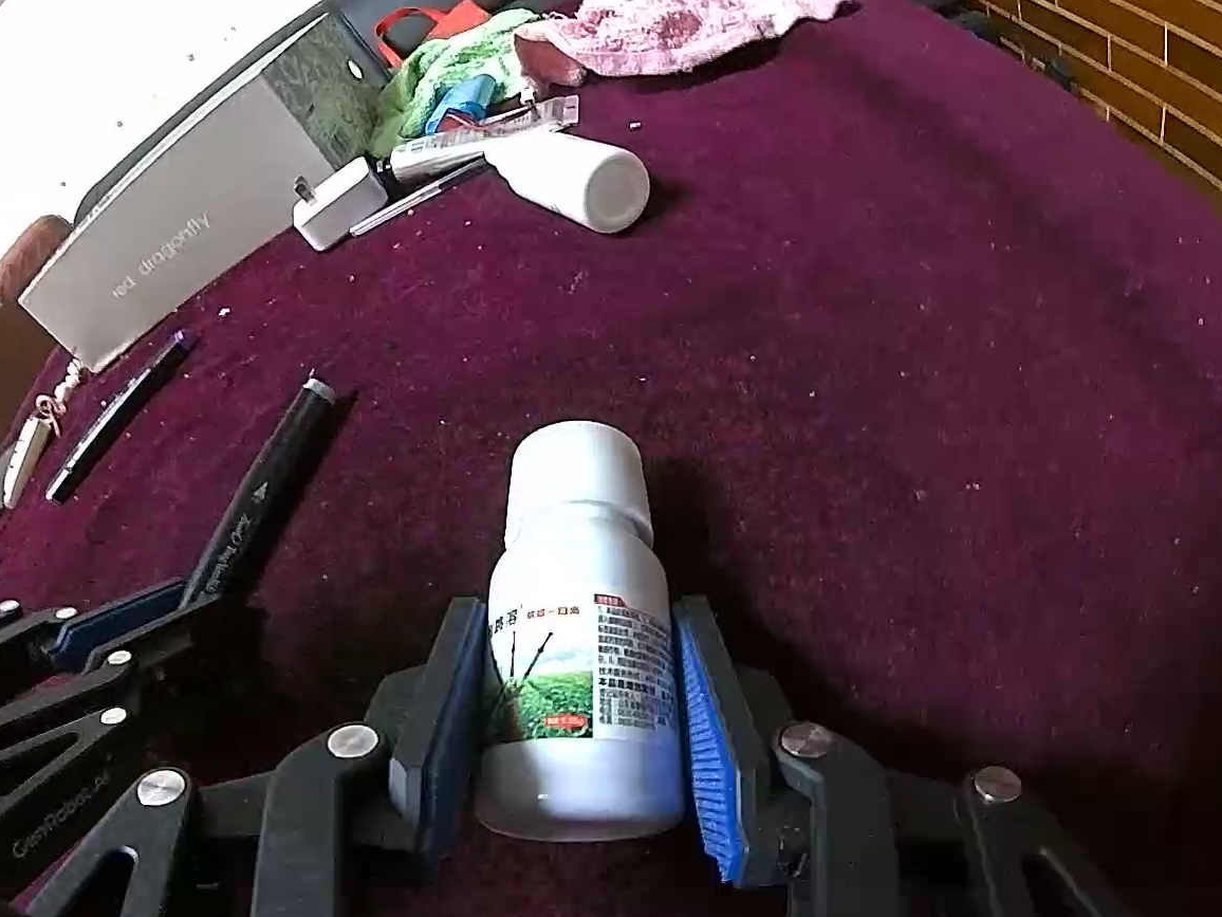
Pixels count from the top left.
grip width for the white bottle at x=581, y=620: 3 centimeters
